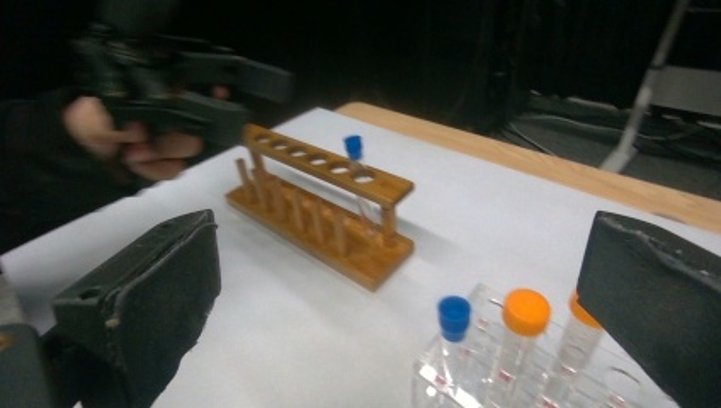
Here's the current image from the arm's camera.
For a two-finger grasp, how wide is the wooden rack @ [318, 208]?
10.2 centimeters
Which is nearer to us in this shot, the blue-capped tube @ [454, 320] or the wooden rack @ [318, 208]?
The blue-capped tube
